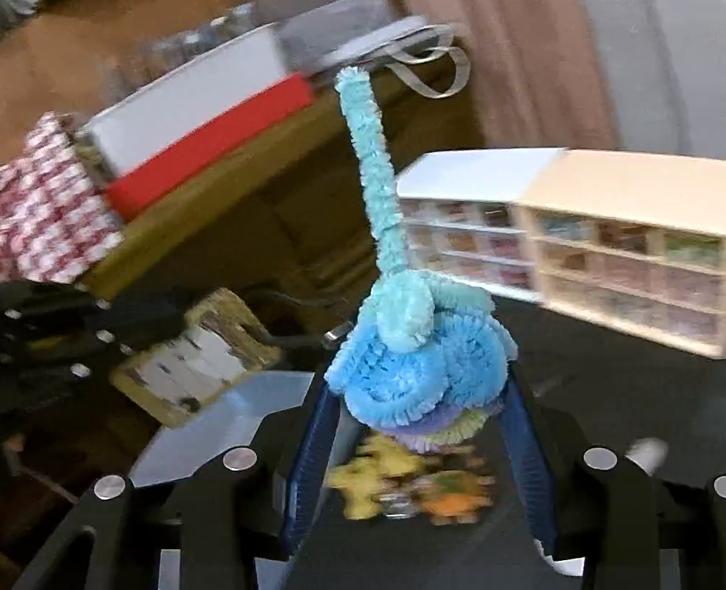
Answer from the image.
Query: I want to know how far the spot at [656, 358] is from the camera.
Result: approximately 28.9 centimeters
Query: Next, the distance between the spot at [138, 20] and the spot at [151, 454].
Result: approximately 59.2 centimeters
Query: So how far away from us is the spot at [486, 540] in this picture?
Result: approximately 25.3 centimeters
